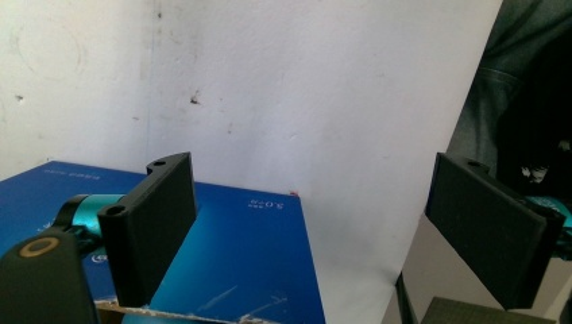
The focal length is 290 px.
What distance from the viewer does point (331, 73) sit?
0.892 ft

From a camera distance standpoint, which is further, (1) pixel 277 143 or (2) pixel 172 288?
(1) pixel 277 143

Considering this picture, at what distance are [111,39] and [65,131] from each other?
100 mm

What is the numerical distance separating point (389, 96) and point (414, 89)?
0.03 m

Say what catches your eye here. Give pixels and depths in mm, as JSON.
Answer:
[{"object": "box", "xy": [236, 257], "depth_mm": 196}]

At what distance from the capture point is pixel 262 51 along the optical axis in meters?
0.26

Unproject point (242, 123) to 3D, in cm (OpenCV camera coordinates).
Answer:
(-4.2, -3.7, 28.3)

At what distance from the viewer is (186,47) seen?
258 mm

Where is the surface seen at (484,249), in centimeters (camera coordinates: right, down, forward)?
(5.3, 2.3, 7.8)

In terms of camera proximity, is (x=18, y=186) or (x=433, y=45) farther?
(x=433, y=45)

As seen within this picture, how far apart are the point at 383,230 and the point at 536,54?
0.30 metres

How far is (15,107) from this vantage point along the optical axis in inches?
10.54

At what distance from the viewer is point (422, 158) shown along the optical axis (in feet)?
1.00

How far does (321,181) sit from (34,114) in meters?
0.28

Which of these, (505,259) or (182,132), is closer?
(505,259)

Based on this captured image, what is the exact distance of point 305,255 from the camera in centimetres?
21.1

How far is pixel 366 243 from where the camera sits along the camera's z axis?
337 mm

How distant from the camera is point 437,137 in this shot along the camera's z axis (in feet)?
0.98
